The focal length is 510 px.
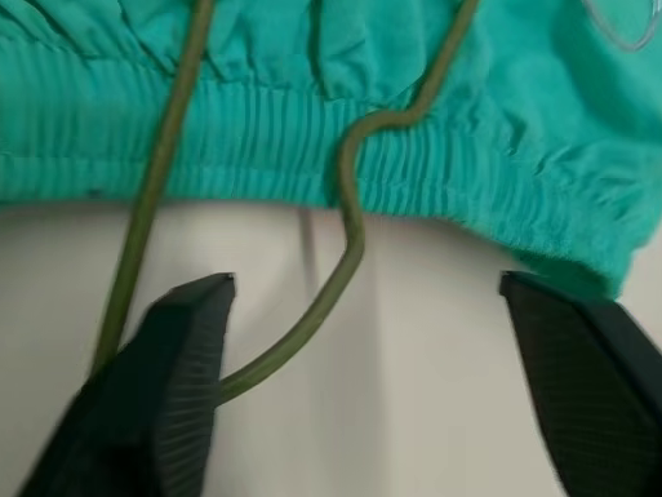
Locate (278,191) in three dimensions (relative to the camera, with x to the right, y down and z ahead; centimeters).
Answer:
(-1.2, -1.2, 11.2)

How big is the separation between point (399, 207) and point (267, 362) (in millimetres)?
50

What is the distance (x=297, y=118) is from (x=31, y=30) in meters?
0.052

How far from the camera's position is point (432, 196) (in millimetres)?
126

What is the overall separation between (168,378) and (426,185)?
0.082m

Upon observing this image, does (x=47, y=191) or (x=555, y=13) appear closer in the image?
(x=47, y=191)

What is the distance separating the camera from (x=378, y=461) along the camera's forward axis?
0.469ft

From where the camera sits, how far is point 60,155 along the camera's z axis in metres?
0.088

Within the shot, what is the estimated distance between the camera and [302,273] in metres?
0.134

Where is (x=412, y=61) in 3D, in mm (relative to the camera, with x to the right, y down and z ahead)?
(19, -45, 121)

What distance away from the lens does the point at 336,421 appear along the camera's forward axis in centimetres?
13.4

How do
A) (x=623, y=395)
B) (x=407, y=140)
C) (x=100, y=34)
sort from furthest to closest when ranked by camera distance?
1. (x=407, y=140)
2. (x=100, y=34)
3. (x=623, y=395)

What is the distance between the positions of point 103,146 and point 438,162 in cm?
7.7

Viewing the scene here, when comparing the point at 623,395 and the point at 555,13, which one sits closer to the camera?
the point at 623,395

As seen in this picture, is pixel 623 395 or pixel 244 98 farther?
pixel 244 98

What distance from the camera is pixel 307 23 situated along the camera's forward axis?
0.109 meters

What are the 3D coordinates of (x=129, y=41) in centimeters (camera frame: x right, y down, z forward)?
(-3.7, -3.8, 9.3)

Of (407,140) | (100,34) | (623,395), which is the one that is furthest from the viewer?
(407,140)

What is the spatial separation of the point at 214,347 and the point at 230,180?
39 millimetres

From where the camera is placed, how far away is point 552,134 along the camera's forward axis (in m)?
0.150

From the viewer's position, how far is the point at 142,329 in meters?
0.071

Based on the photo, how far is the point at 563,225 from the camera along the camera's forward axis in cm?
15.1

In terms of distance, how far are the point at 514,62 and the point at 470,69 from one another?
24 millimetres
